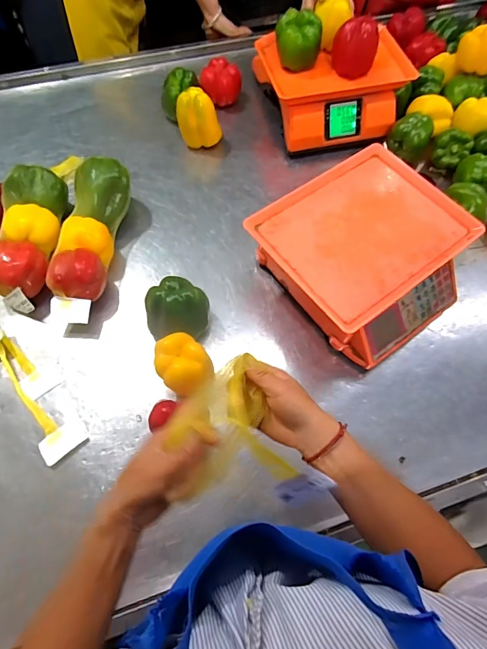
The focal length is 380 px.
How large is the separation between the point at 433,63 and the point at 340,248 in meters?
0.623

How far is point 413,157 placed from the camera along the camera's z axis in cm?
79.1

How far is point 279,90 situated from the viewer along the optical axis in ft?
2.386

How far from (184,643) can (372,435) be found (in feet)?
1.415

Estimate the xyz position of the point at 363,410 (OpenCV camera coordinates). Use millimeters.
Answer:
(187, 133, 590)

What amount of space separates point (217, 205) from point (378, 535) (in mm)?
611

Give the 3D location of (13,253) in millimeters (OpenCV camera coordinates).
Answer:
(-358, -110, 592)

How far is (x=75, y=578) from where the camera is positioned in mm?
322

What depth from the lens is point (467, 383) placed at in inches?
23.90

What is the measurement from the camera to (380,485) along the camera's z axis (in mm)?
380

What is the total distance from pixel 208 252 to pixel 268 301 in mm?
150

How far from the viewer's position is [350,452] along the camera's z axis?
0.389 metres

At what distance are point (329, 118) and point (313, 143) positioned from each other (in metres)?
0.055

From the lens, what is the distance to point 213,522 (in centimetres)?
51.6

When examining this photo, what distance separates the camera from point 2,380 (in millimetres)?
584

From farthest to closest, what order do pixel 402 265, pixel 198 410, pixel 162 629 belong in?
1. pixel 402 265
2. pixel 198 410
3. pixel 162 629

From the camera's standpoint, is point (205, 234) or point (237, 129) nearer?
point (205, 234)

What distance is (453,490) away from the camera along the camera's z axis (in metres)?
0.514

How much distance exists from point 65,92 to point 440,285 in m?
0.875

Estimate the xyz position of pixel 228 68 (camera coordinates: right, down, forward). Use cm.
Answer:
(-3.2, -55.2, 82.0)

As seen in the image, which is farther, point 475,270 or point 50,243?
point 475,270

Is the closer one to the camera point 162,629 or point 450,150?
point 162,629

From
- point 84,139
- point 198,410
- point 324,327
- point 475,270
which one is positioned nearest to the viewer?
point 198,410
